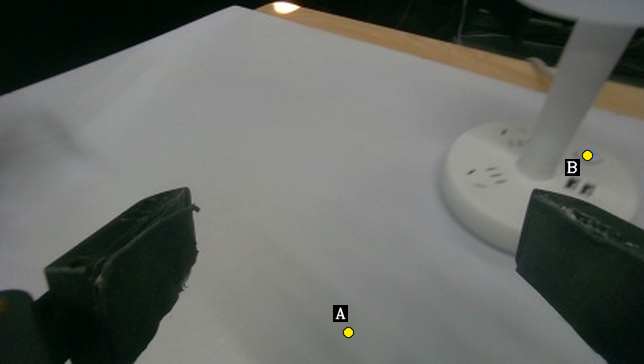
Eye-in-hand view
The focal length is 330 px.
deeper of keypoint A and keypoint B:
keypoint B
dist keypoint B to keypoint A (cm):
20.4
